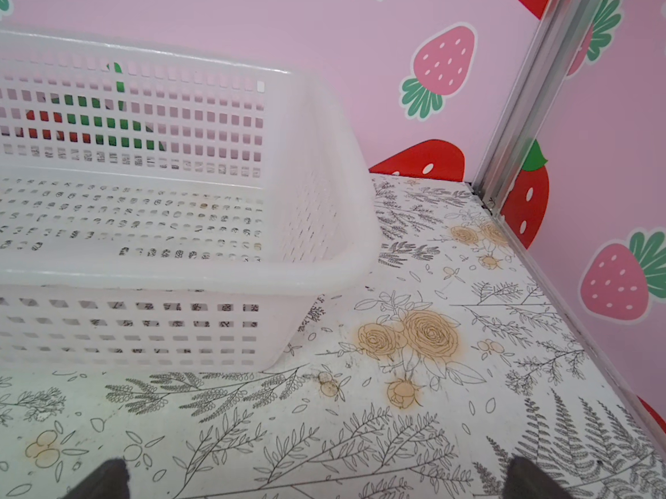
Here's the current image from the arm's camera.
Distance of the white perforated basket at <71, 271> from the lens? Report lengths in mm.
121 mm
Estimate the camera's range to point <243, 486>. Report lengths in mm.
179 mm
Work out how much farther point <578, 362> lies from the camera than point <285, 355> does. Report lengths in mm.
44 mm
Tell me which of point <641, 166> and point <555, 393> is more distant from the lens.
point <641, 166>
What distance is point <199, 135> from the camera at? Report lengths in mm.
349 mm
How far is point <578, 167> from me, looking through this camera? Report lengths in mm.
394 mm
